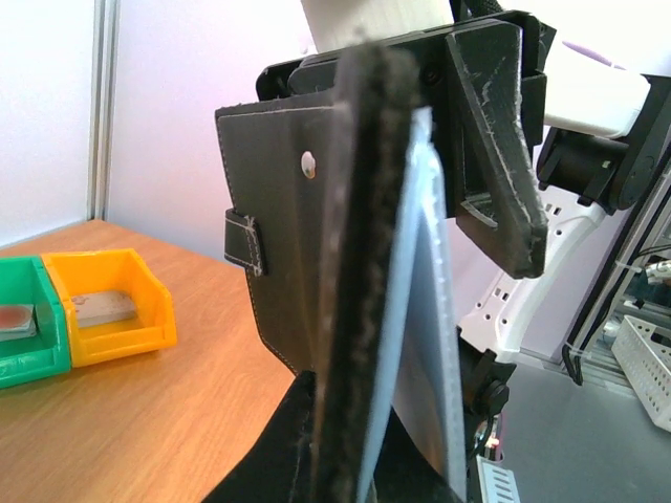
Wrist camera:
Find the distance between the yellow bin located at (115,269) and the camera. (in mm) Leave out the unit.
Answer: 606
Does the yellow bin located at (115,269) surpass 60 mm in width? Yes or no?
Answer: yes
